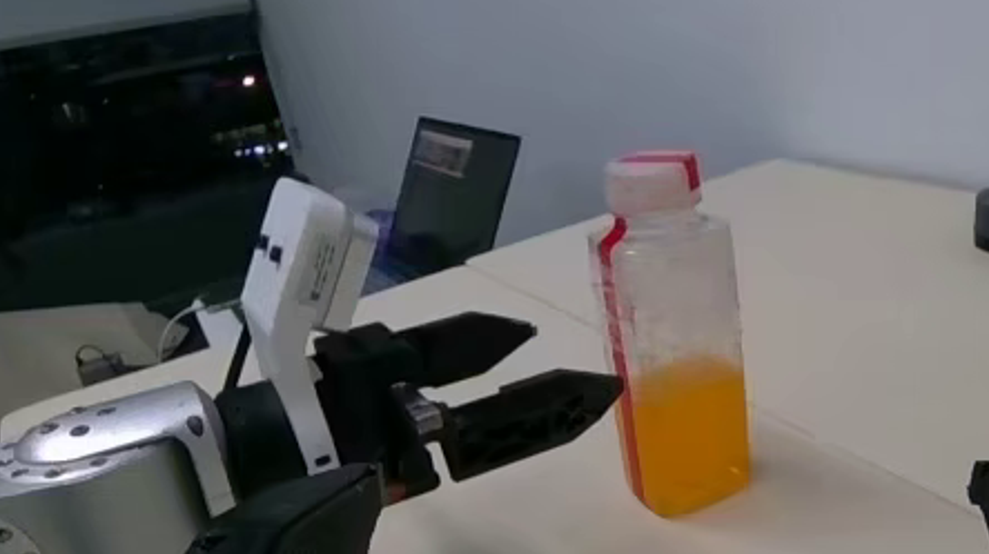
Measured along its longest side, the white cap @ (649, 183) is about 3.9cm.
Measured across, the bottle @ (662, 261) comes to 5.8cm.
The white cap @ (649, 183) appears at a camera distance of 35.6cm.
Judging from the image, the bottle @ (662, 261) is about 16.1cm long.
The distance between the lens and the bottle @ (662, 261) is 36.2cm.
